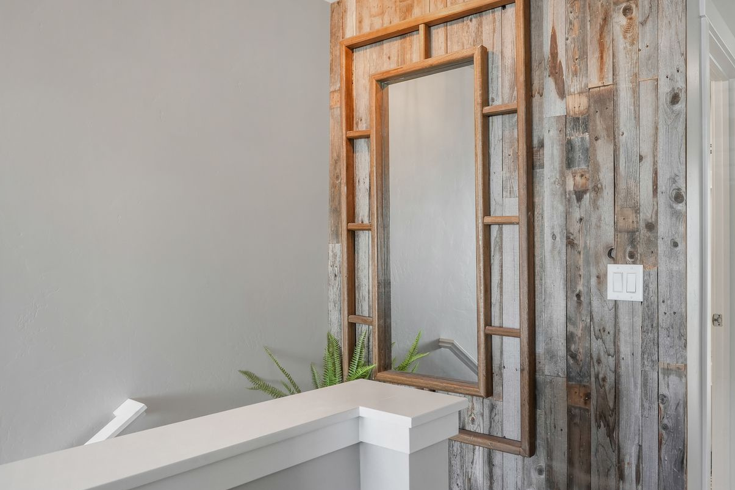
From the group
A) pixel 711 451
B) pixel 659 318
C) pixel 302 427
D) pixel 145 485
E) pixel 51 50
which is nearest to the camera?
pixel 145 485

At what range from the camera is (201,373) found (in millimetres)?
2227

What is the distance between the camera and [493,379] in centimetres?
204

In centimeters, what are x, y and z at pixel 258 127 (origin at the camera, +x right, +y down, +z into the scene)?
(-41, -46, 247)

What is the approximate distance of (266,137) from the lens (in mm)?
2492

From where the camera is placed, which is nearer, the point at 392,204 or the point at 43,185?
the point at 43,185

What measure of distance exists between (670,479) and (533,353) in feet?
1.87

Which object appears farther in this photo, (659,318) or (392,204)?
(392,204)

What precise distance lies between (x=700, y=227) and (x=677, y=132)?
0.32 m

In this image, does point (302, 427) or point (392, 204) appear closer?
point (302, 427)

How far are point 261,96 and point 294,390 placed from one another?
1171mm

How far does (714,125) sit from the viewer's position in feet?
7.77

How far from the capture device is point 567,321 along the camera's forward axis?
185 centimetres

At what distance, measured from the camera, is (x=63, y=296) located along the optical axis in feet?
6.32

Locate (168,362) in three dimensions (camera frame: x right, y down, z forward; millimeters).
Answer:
(-664, 409, 2146)

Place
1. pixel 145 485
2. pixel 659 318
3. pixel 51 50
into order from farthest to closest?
pixel 51 50 > pixel 659 318 > pixel 145 485

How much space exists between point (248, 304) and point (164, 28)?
3.31ft

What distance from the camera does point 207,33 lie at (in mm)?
2315

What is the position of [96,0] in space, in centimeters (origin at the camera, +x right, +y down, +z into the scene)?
(-81, -75, 205)

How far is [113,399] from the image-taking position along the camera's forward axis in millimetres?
2003

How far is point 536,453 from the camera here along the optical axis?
1.92 metres

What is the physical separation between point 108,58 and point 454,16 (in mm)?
1157

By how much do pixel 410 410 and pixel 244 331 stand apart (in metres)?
1.42
